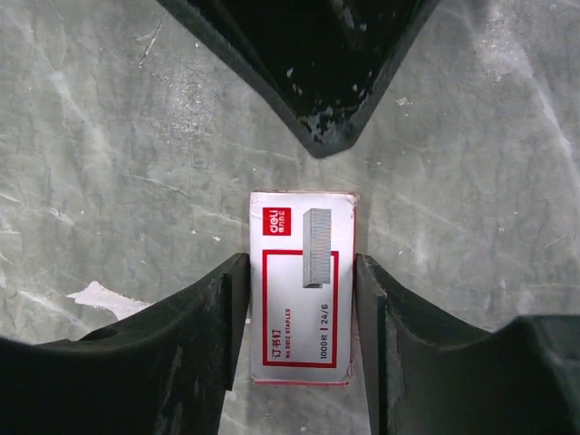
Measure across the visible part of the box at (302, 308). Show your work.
Real size: about 7.0 cm
Edge pixels: (301, 383), (304, 191)
Apparent size = sqrt((304 - 301)^2 + (383 - 191)^2) = 192 px
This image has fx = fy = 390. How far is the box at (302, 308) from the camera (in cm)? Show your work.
Distance from the camera = focal length * real size / apparent size = 390 * 7.0 / 192 = 14.2 cm
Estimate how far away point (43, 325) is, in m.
0.161
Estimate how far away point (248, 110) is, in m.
0.149
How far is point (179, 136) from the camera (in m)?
0.151
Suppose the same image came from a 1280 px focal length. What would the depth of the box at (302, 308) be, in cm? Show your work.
Distance from the camera = focal length * real size / apparent size = 1280 * 7.0 / 192 = 46.7 cm
